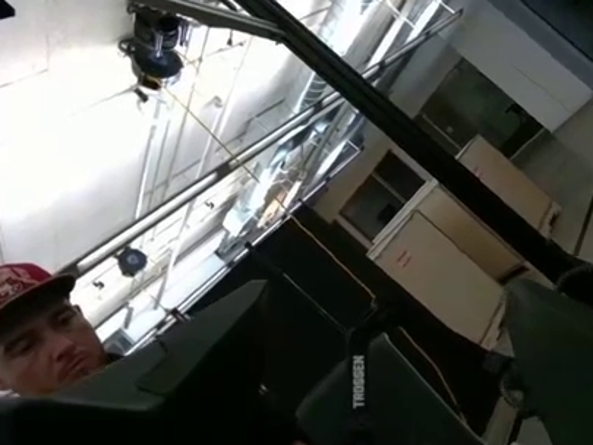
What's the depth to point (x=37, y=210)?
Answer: Approx. 3202 mm.
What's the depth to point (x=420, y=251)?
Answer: Approx. 3592 mm.
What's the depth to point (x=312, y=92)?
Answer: Approx. 4767 mm.
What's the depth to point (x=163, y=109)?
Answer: Approx. 3478 mm.
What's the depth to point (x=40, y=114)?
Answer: Approx. 2736 mm.
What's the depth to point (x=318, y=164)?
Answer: Approx. 4930 mm.
